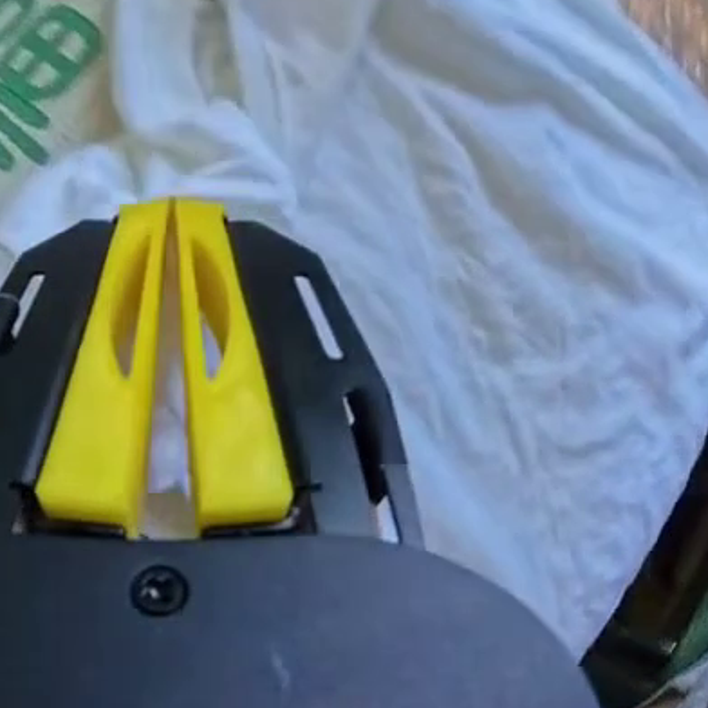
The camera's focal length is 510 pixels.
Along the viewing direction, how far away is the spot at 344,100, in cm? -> about 24.6 cm
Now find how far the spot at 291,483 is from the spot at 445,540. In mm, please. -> about 220 mm
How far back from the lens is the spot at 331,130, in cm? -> about 24.3 cm
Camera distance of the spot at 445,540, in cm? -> about 26.9 cm
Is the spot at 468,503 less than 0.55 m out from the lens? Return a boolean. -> true
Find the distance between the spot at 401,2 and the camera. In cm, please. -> about 26.0 cm
